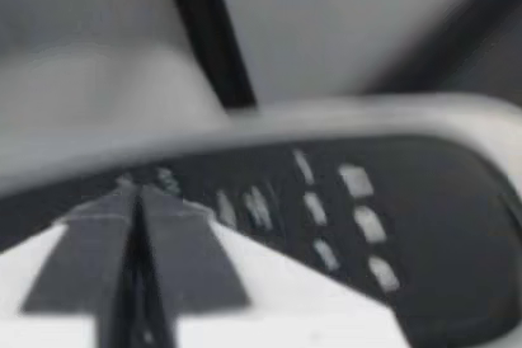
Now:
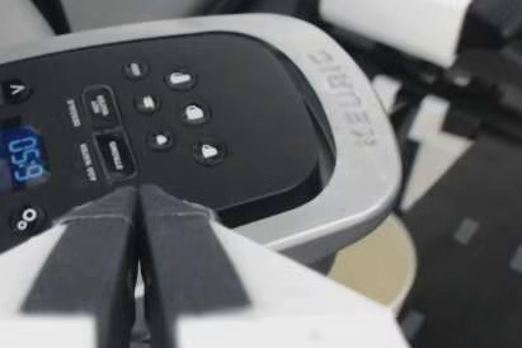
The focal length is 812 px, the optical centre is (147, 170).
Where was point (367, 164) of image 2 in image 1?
out of view
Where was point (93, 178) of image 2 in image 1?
hidden
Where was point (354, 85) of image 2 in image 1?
out of view
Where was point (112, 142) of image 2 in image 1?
hidden
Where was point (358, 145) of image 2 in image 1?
out of view
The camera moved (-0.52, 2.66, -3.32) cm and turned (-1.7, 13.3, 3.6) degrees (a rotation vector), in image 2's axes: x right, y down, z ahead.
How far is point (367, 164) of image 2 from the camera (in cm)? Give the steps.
Same point in image 1: out of view, so can't triangulate
Depth ≈ 25.7 cm
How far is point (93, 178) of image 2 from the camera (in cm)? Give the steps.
Same point in image 1: hidden, so can't triangulate
Depth ≈ 24.9 cm
